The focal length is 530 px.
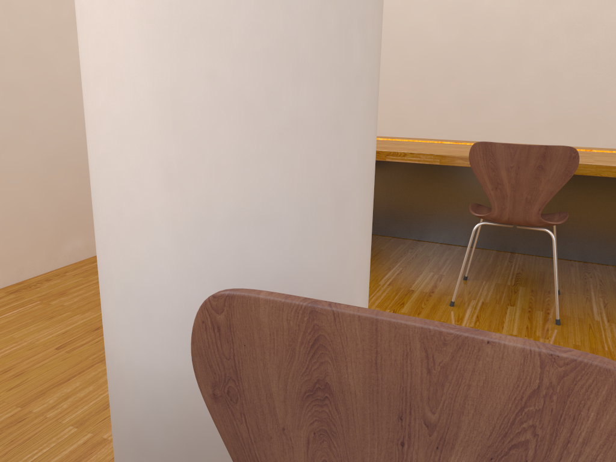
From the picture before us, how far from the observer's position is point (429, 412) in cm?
44

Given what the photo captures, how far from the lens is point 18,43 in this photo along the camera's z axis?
229 cm

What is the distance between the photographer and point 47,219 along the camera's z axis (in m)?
2.53

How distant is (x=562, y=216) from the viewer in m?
2.17

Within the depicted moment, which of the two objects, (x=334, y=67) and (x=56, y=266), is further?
(x=56, y=266)

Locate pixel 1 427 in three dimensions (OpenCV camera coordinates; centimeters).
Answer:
(-80, 51, 140)

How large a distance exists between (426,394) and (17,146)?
2399mm

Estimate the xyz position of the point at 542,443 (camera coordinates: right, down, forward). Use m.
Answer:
(0.17, 0.16, 0.40)

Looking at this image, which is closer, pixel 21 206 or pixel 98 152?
pixel 98 152

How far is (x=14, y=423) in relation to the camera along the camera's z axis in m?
1.41

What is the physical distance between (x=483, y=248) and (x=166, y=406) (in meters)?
2.66

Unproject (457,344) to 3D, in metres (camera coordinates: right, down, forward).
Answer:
(0.12, 0.09, 0.42)

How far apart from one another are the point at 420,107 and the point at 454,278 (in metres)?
2.62

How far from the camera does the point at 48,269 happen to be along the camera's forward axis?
2.57 meters

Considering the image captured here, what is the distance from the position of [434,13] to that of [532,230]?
8.18ft

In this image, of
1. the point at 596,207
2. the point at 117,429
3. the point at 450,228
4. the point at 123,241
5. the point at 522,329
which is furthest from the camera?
the point at 450,228

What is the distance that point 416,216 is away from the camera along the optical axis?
3.21m

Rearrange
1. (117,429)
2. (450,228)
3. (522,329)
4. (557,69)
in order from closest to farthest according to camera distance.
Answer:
(117,429) → (522,329) → (450,228) → (557,69)

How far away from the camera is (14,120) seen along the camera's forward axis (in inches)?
91.1

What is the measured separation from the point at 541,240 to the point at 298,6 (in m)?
2.70

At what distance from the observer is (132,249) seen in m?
0.68

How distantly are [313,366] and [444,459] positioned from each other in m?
0.13

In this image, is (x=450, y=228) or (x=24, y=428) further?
(x=450, y=228)
